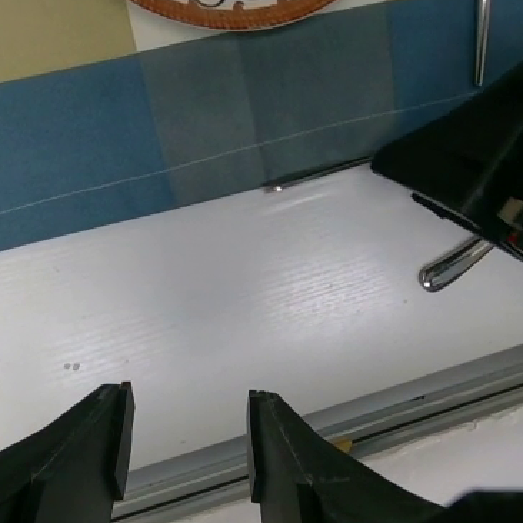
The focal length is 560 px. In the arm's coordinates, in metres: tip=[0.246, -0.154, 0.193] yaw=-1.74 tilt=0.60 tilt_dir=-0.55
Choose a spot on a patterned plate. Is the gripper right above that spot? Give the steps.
Patterned plate: at (226, 10)
Going straight down, the gripper lands at: (120, 265)
Offset right in the picture ≈ 0.052 m
Offset up in the picture ≈ 0.124 m
Picture right, in the arm's axes = (cos(yaw), sin(yaw)) = (cos(-1.74), sin(-1.74)) = (-0.168, -0.986)
Picture up, in the arm's axes = (-sin(yaw), cos(yaw)) = (0.986, -0.168)
Move = offset right × picture right + offset up × picture up = 0.052 × (-0.168, -0.986) + 0.124 × (0.986, -0.168) = (0.114, -0.072) m
New position = tip + move = (0.246, -0.154) + (0.114, -0.072) = (0.360, -0.226) m
Length of the move = √(0.114² + (-0.072)²) = 0.135 m
Lined up (within 0.02 m)? 0.135 ≥ 0.02, so no
